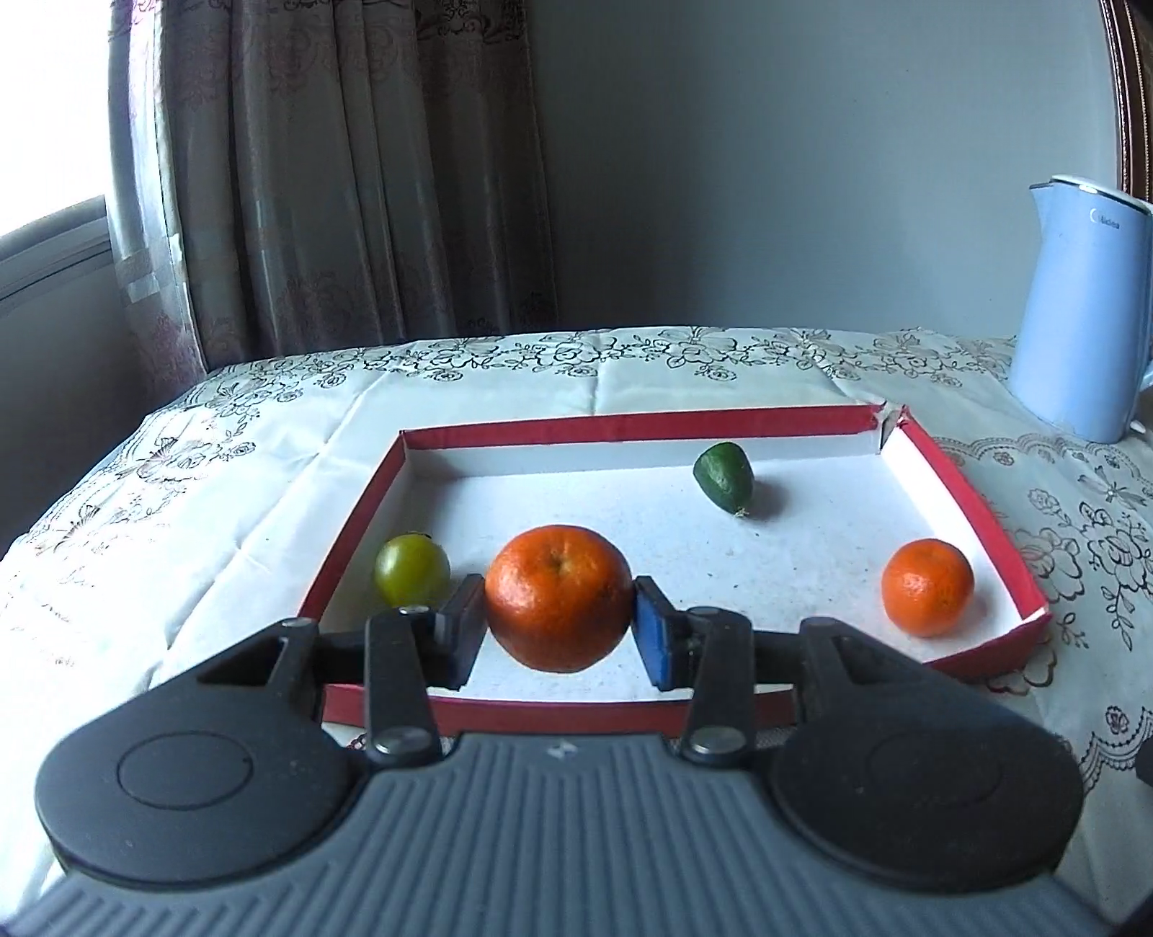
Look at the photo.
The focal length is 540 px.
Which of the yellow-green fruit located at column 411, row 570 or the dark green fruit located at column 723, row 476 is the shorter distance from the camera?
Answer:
yellow-green fruit
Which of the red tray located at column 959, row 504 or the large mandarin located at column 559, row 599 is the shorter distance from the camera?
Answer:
large mandarin
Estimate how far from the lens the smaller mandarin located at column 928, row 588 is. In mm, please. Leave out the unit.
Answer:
176
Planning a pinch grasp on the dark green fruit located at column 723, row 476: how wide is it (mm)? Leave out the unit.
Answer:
28
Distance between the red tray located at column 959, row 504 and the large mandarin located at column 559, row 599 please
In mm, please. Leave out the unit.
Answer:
237
